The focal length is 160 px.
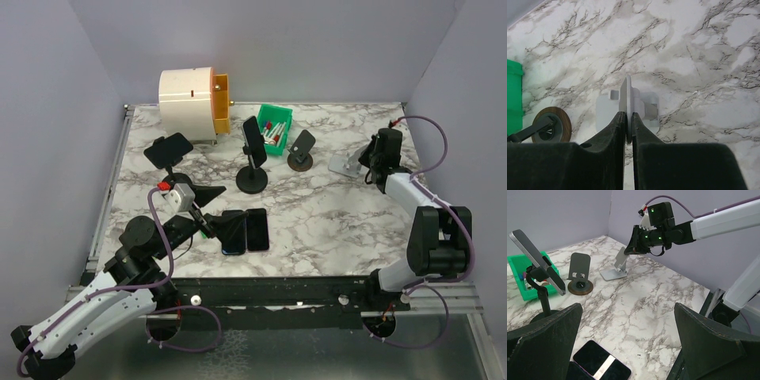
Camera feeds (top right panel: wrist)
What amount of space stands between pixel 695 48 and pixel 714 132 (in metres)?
0.133

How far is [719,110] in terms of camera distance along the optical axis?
22.6 centimetres

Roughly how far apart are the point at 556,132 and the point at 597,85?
0.117 meters

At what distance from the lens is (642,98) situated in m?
0.260

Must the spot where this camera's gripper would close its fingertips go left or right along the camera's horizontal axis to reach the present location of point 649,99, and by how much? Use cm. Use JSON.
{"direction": "right", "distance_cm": 3.0}

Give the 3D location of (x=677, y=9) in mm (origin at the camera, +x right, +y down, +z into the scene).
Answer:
(73, -149, 263)

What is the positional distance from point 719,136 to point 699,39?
0.501 ft

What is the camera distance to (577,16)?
323mm

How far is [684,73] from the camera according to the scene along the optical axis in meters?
0.246

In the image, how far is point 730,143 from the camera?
216mm

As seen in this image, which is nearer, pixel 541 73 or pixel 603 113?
pixel 603 113

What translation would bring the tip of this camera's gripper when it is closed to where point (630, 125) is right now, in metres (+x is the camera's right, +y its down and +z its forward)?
(0.002, 0.006, -0.012)

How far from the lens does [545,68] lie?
12.98 inches

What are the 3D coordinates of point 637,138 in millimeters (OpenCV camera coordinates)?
(1, 23, 84)

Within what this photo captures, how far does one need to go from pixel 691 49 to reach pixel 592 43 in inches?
7.28

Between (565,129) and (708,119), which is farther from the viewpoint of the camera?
(565,129)

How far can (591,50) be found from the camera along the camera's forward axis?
302 millimetres

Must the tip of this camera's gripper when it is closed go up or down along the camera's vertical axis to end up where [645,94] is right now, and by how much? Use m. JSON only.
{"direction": "up", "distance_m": 0.022}

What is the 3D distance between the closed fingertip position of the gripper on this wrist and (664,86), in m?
0.122

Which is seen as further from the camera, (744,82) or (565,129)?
(565,129)

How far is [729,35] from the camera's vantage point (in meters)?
0.234

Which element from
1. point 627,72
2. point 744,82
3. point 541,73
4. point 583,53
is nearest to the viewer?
point 744,82

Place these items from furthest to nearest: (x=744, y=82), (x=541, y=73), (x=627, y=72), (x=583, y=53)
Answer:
1. (x=541, y=73)
2. (x=583, y=53)
3. (x=627, y=72)
4. (x=744, y=82)

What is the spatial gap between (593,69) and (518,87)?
0.592ft

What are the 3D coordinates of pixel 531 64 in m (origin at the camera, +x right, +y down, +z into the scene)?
(-0.229, -0.070, 0.342)

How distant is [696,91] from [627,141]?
5.97 inches

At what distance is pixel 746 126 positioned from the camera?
0.701ft
